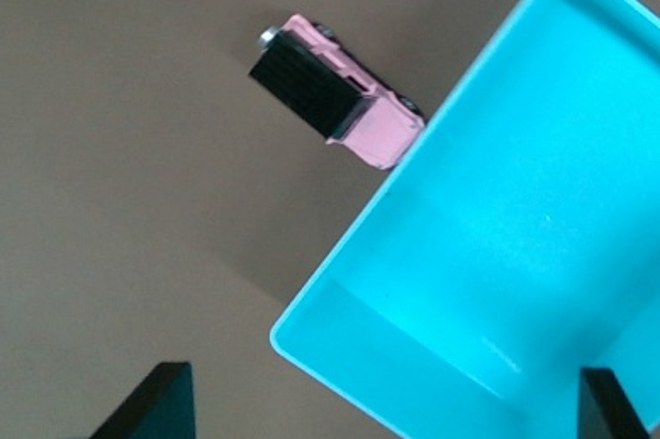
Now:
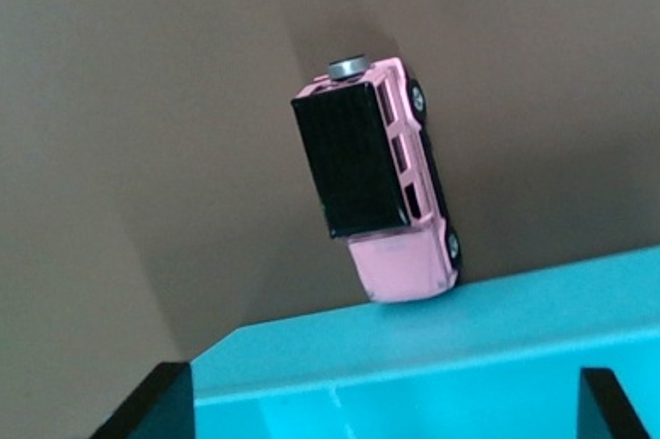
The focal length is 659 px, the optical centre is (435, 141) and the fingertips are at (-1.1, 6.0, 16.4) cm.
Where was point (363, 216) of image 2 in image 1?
[334, 109]
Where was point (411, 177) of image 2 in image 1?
[347, 71]
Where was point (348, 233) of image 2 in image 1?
[336, 132]
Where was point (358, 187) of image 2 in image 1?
[319, 94]
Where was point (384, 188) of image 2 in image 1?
[334, 85]
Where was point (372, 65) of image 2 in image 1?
[282, 26]
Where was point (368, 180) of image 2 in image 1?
[322, 87]
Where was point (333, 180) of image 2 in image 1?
[303, 102]
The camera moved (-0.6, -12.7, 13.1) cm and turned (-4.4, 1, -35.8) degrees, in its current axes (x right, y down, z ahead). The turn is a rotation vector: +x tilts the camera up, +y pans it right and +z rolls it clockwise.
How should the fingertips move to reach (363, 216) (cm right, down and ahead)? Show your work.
Same point in image 1: (334, 109)
Lens distortion: small
Corrected for the turn = (334, 109) rotated by (4.4, -1, 35.8) degrees = (376, 4)
Parallax in y = 4 - 216 = -212 px
Pixels from centre = 4 - 141 = -137 px
Depth = (focal length · move down - pixels from centre · move ahead) / parallax = (659 · (-12.7) - (-137) · 13.1) / (-212) = (-8369.3 - (-1794.7)) / (-212) = -6574.6 / (-212) = 31.0 cm
Right of the camera = (x - centre x) · depth / focal length = (363 - 435) · 31.0 / 659 = -3.4 cm
Down from the camera = (y - centre y) · depth / focal length = (216 - 141) · 31.0 / 659 = 3.5 cm
From the fingertips = (right, down, depth) - fingertips = (-3.4, 3.5, 31.0) - (-1.1, 6.0, 16.4) = (-2.3, -2.5, 14.6) cm
Between the fingers? no
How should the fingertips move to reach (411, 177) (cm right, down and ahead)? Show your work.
Same point in image 1: (347, 71)
Lens distortion: small
Corrected for the turn = (347, 71) rotated by (4.4, -1, 35.8) degrees = (409, -20)
Parallax in y = -20 - 177 = -197 px
Pixels from centre = -20 - 141 = -161 px
Depth = (focal length · move down - pixels from centre · move ahead) / parallax = (659 · (-12.7) - (-161) · 13.1) / (-197) = (-8369.3 - (-2109.1)) / (-197) = -6260.2 / (-197) = 31.8 cm
Right of the camera = (x - centre x) · depth / focal length = (411 - 435) · 31.8 / 659 = -1.2 cm
Down from the camera = (y - centre y) · depth / focal length = (177 - 141) · 31.8 / 659 = 1.7 cm
From the fingertips = (right, down, depth) - fingertips = (-1.2, 1.7, 31.8) - (-1.1, 6.0, 16.4) = (-0.1, -4.3, 15.4) cm
Between the fingers? no
